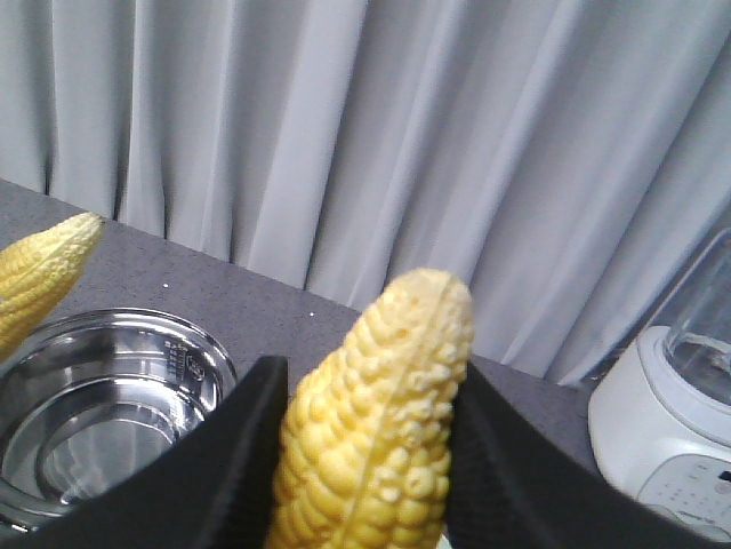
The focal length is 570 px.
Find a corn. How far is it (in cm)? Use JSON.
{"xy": [361, 477], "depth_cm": 9.3}
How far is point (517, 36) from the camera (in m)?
0.68
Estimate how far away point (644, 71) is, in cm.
65.4
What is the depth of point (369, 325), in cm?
10.6
